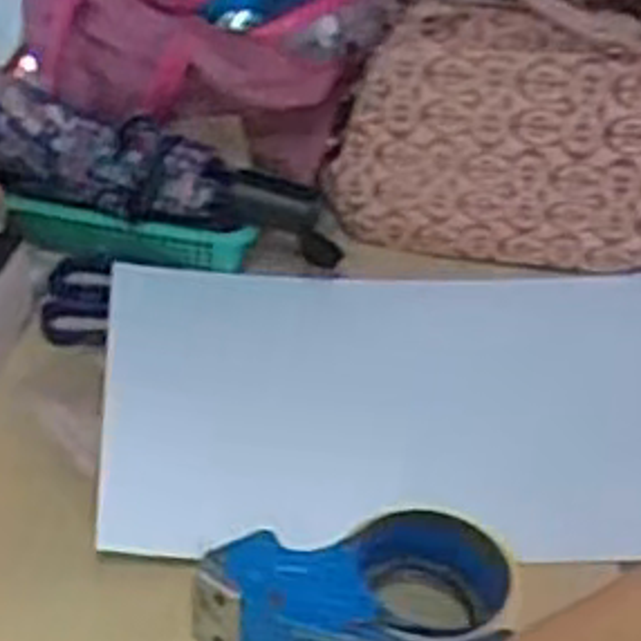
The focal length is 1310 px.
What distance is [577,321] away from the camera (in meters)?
1.004

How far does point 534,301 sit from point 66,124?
36.4cm

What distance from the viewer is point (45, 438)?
0.802 metres

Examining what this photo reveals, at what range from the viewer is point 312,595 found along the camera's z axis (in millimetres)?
654

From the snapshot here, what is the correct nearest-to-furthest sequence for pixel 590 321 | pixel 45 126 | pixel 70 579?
pixel 70 579
pixel 45 126
pixel 590 321

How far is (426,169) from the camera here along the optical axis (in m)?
0.945

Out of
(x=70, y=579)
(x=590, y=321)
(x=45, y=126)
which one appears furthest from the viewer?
(x=590, y=321)

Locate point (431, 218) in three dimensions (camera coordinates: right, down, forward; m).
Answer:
(0.080, -0.073, 0.966)

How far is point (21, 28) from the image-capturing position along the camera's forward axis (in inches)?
40.00

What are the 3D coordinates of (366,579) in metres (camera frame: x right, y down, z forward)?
(0.024, 0.137, 0.690)

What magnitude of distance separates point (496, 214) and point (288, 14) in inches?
8.04

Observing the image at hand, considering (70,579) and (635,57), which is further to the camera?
(635,57)

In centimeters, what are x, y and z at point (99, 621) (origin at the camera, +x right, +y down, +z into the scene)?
(-12.3, 16.8, 71.4)

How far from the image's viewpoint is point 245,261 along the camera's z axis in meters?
0.942

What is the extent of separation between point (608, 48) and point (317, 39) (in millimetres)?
201

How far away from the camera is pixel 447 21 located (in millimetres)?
931

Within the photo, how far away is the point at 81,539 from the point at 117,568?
0.033m

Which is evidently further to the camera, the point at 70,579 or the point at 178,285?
the point at 178,285

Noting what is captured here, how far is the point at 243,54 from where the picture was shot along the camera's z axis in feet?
2.908

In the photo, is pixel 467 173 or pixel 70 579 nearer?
pixel 70 579

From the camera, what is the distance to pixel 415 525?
27.84 inches

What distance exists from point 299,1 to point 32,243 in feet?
0.878

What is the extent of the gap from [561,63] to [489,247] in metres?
0.139
